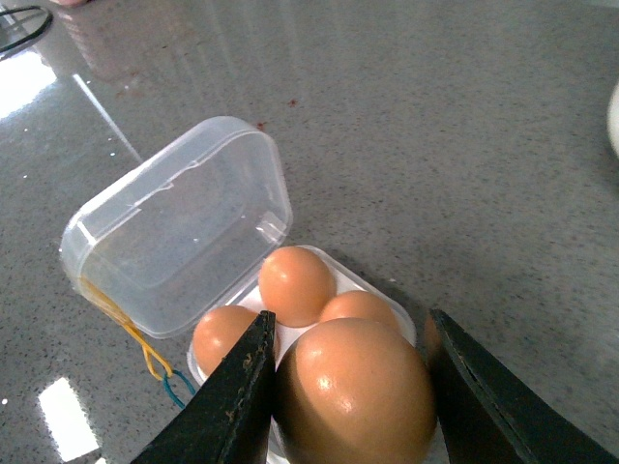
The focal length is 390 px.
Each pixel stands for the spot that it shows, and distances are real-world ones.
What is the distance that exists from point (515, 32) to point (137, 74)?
1.529 ft

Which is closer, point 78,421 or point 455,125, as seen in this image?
point 78,421

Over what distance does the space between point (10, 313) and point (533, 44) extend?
1.699 feet

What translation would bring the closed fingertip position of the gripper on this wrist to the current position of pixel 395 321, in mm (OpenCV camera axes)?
(32, 17, 80)

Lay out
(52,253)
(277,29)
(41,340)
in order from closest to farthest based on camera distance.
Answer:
(41,340) < (52,253) < (277,29)

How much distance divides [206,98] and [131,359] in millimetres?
305

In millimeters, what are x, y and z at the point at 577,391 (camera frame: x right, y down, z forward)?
(129, 75, 184)

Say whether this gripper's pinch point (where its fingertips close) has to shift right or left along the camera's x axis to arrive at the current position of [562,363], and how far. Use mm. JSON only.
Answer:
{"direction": "right", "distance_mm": 120}

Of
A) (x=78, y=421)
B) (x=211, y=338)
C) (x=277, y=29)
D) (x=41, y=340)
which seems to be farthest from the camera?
(x=277, y=29)

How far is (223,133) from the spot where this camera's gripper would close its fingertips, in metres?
0.09

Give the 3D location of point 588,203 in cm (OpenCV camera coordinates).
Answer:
(17.9, -2.1, 24.5)

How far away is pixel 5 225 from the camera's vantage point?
0.38m

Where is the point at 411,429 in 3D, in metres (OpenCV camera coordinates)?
(0.021, 0.040, 0.079)

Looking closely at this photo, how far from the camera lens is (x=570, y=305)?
0.21 metres

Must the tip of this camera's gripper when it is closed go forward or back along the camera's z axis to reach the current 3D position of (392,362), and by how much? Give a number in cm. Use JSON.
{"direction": "back", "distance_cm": 1.7}

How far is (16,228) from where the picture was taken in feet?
1.22

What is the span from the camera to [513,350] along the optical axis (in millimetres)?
203

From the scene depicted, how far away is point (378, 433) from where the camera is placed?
0.251 ft

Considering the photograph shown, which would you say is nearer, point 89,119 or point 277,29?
point 89,119

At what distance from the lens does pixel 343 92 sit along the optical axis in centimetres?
38.4

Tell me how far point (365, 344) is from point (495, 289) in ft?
0.56

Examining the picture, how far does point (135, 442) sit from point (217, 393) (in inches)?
7.50

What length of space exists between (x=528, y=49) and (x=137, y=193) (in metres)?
0.38

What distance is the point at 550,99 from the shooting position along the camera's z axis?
31.2 centimetres

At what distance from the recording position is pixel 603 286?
8.32 inches

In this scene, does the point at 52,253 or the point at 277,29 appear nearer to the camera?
the point at 52,253

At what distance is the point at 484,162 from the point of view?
0.29 m
